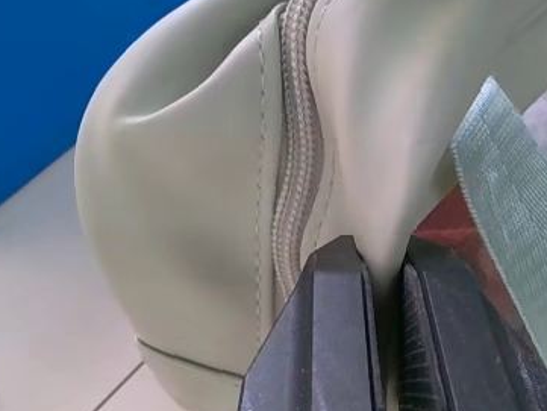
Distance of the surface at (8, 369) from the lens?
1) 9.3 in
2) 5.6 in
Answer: 1) 9.3 in
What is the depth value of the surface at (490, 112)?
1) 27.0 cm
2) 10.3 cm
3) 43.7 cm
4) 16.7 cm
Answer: 2) 10.3 cm
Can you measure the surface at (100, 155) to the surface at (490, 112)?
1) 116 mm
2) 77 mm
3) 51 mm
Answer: 2) 77 mm
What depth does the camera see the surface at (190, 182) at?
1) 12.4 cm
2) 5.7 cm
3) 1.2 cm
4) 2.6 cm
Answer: 1) 12.4 cm
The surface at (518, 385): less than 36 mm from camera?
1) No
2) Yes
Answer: 1) No
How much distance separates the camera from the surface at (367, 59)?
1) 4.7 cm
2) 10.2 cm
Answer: 2) 10.2 cm
